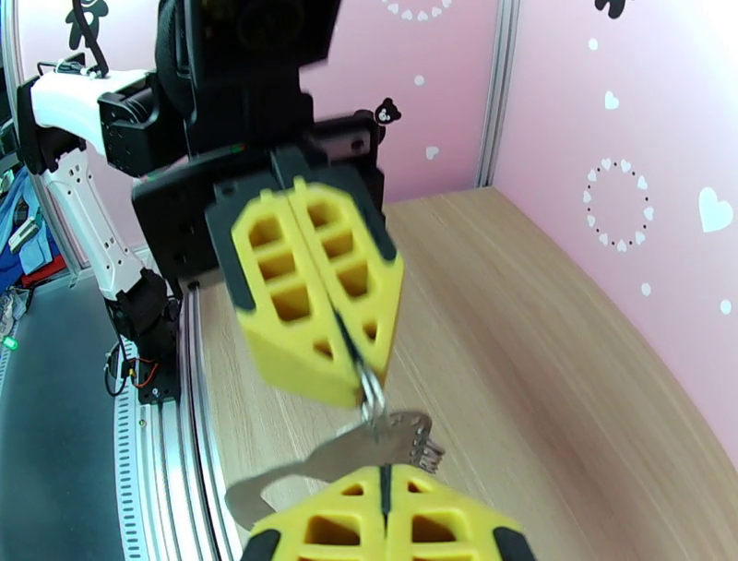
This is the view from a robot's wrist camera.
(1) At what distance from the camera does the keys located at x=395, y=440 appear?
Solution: Approximately 11.6 centimeters.
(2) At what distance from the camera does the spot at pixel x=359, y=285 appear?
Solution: Approximately 11.6 centimeters.
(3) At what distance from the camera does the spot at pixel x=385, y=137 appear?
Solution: Approximately 80.6 centimeters.
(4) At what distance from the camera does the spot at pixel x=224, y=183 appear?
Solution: Approximately 12.0 centimeters.
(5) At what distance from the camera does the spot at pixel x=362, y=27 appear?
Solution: Approximately 62.2 centimeters.
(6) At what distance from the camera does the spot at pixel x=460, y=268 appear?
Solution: Approximately 68.6 centimeters.
